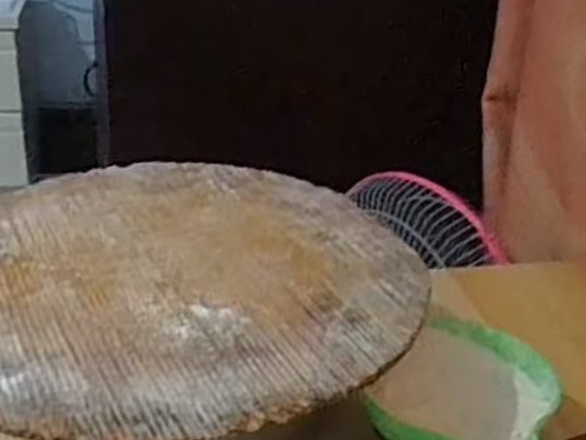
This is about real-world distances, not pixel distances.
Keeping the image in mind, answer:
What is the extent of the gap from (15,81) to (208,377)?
1624mm

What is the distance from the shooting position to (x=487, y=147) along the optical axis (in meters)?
1.06

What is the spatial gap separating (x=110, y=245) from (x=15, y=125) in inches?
58.83

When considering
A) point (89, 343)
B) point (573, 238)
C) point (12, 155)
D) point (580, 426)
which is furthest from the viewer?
point (12, 155)

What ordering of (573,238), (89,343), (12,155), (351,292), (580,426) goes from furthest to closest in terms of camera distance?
1. (12,155)
2. (573,238)
3. (580,426)
4. (351,292)
5. (89,343)

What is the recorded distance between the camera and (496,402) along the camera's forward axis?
616 millimetres

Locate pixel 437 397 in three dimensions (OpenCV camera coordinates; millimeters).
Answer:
(111, 136, 636)

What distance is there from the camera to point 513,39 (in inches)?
38.33

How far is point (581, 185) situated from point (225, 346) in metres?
0.52

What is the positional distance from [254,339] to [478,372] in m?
0.21

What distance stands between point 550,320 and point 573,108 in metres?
0.23

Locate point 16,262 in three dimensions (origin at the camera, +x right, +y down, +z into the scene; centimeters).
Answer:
(-19.8, 3.1, 59.0)

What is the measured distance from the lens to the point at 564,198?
2.999 ft

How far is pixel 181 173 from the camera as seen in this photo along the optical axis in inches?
29.30

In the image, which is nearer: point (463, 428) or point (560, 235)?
point (463, 428)

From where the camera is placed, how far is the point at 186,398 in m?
0.46

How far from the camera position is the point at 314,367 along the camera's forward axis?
0.49 metres

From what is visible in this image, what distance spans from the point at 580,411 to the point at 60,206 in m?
0.45

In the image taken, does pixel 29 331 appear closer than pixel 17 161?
Yes

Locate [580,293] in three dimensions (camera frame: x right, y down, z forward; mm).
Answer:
(273, 71, 793)

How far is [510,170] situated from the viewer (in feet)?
3.31

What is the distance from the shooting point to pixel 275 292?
1.836ft

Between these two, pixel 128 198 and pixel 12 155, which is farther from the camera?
pixel 12 155
